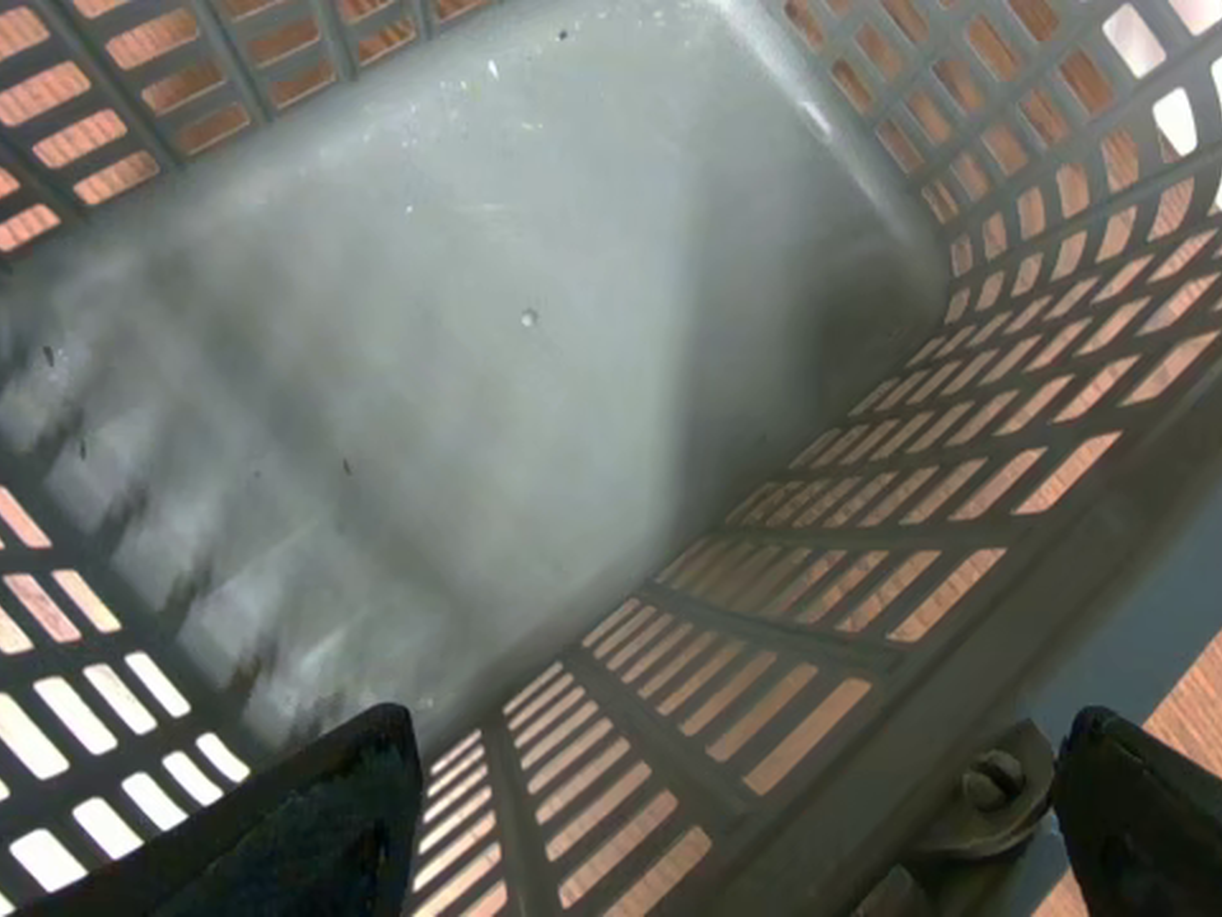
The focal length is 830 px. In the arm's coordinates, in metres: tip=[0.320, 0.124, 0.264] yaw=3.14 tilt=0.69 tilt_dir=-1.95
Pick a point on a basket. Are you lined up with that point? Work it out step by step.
Basket: pixel (655, 393)
Going straight down, the gripper lands at: (546, 651)
Gap right in the image ≈ 0.042 m
Gap up in the image ≈ 0.109 m
Image right, in the arm's axes = (cos(yaw), sin(yaw)) = (cos(3.14), sin(3.14)) = (-1.000, 0.002)
Image up, in the arm's axes = (-sin(yaw), cos(yaw)) = (-0.002, -1.000)
Move = gap right · image right + gap up · image up = 0.042 · (-1.000, 0.002) + 0.109 · (-0.002, -1.000) = (-0.042, -0.109) m
Goal = tip + move = (0.320, 0.124) + (-0.042, -0.109) = (0.278, 0.015) m
Length of the move = √((-0.042)² + (-0.109)²) = 0.117 m
Lined up (within 0.02 m)? 0.117 ≥ 0.02, so no
